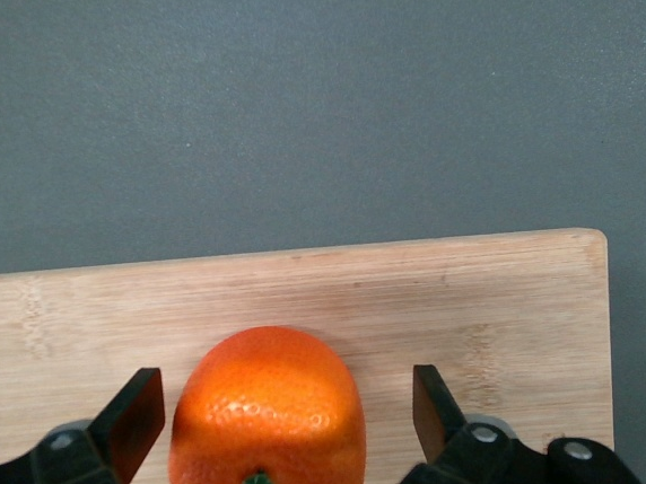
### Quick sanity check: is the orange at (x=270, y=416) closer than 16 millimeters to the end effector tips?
no

